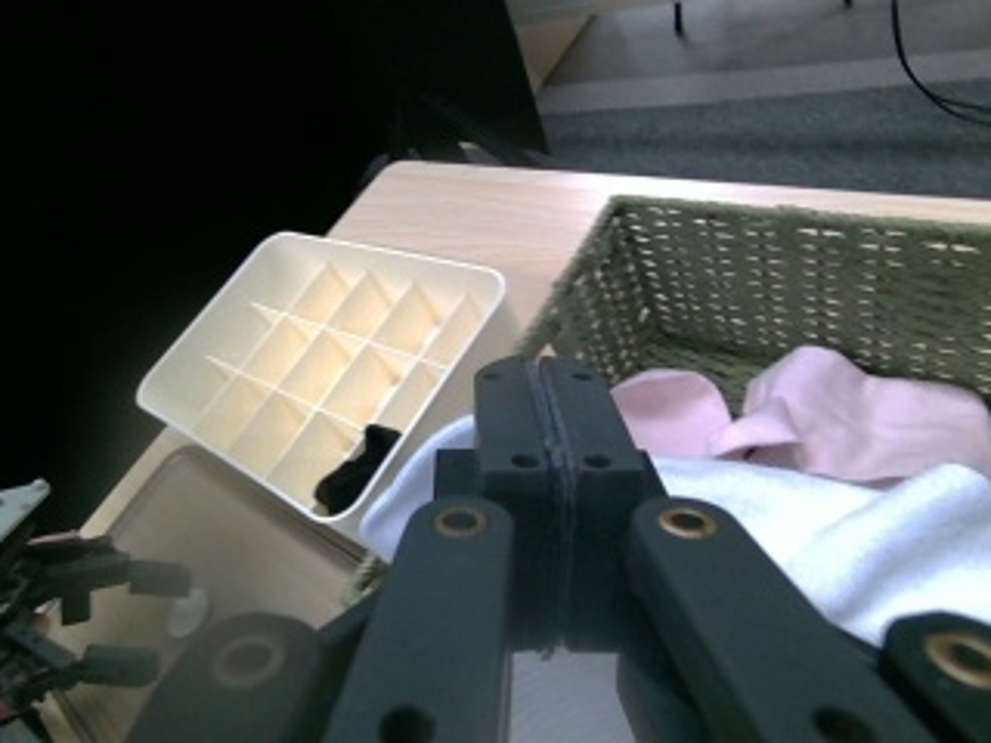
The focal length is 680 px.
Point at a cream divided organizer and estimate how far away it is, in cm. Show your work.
Position in the image: (345, 335)
Edges: (241, 470), (422, 259)
Apparent span = √((422 - 241)² + (470 - 259)²) = 278 px
True span ≈ 20.7 cm
Depth = focal length × true span / apparent span = 680 × 20.7 / 278 = 50.6 cm
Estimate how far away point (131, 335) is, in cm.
135.2
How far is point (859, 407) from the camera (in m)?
0.340
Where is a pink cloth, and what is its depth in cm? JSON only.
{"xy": [840, 425], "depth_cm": 33.1}
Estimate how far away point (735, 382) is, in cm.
40.5
